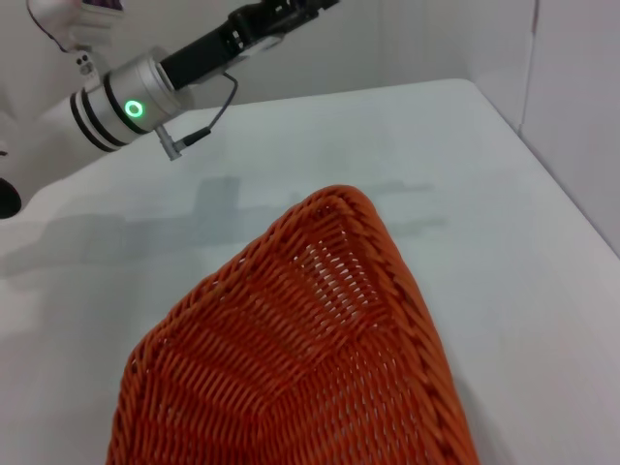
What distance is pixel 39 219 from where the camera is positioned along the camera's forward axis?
0.662 metres

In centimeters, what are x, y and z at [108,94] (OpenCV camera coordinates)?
(-16.3, -10.9, 46.4)

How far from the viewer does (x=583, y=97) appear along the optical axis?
1.687ft

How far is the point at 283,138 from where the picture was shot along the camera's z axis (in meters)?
0.754

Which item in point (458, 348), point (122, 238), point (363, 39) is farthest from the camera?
point (363, 39)

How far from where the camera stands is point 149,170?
28.62 inches

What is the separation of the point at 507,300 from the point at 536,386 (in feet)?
0.284

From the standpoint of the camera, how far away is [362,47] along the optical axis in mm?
1037

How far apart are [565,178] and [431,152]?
0.513ft

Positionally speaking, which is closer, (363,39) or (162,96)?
(162,96)

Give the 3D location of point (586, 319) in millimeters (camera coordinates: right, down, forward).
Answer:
(209, 66, 458)

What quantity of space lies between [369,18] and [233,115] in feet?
1.105

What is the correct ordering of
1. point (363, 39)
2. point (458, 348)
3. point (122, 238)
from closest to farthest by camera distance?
point (458, 348) → point (122, 238) → point (363, 39)

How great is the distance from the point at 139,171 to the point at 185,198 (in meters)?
0.097

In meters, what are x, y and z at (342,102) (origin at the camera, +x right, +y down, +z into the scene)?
(0.036, -0.183, 0.817)

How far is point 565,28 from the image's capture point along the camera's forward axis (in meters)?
0.518

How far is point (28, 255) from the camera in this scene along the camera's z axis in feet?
2.007

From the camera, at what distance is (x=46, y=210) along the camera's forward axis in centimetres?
67.6

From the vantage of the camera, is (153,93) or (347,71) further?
(347,71)

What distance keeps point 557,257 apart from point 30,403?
1.476 feet

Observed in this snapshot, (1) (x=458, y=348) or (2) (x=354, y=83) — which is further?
(2) (x=354, y=83)

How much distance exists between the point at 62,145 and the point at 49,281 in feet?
0.535

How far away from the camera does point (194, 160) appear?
2.412 feet
